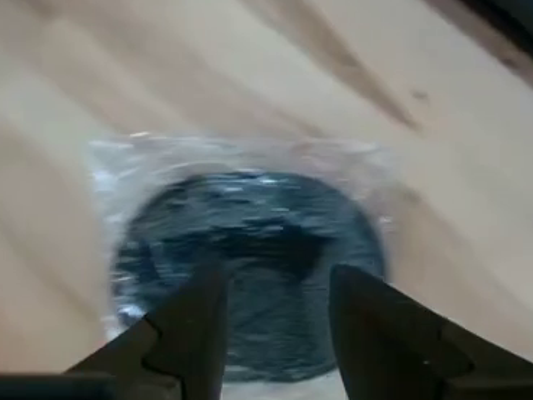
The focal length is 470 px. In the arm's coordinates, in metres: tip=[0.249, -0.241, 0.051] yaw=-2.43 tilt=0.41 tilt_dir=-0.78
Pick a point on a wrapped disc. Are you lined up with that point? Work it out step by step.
Wrapped disc: at (249, 272)
Spot straight below the gripper: (269, 258)
Offset right in the image ~ -0.008 m
Offset up in the image ~ -0.005 m
Image right, in the arm's axes = (cos(yaw), sin(yaw)) = (cos(-2.43), sin(-2.43)) = (-0.757, -0.653)
Image up, in the arm's axes = (-sin(yaw), cos(yaw)) = (0.653, -0.757)
Move = offset right * image right + offset up * image up = -0.008 * (-0.757, -0.653) + (-0.005) * (0.653, -0.757) = (0.003, 0.009) m
Target = tip + move = (0.249, -0.241) + (0.003, 0.009) = (0.252, -0.232) m
Length of the move = sqrt(0.003**2 + 0.009**2) = 0.009 m
Lined up (within 0.02 m)? 0.009 < 0.02, so yes
